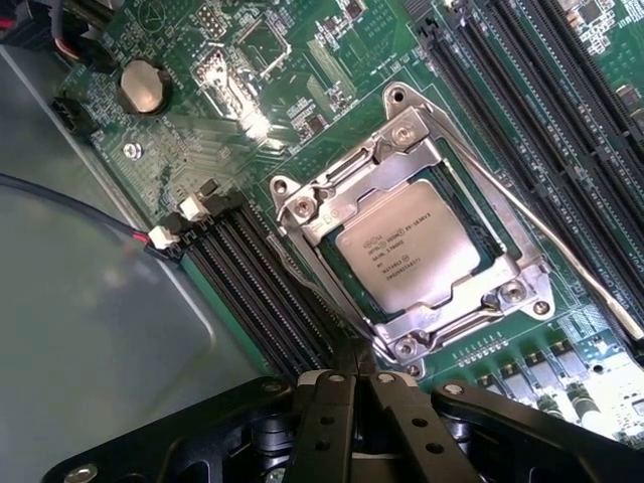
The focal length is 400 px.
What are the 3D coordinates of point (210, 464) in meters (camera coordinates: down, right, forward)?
(0.049, -0.025, 0.088)

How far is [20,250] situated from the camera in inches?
5.11

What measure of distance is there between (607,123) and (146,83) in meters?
0.170

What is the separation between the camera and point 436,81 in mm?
138

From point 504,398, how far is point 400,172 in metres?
0.080

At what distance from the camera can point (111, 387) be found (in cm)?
12.9

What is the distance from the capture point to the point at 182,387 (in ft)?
0.501

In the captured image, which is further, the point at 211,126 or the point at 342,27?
the point at 211,126

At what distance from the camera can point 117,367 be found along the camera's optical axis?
135mm

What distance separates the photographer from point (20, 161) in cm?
14.8

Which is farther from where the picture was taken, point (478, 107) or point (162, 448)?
point (478, 107)

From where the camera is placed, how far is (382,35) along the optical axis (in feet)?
0.455

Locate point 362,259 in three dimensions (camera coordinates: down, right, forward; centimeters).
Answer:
(0.5, 1.6, 15.4)

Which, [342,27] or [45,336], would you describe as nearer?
[45,336]

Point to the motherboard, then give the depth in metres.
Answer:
[302, 81], 0.150 metres

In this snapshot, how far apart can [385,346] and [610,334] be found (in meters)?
0.083

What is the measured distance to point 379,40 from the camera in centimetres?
14.0

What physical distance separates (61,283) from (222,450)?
8.7cm
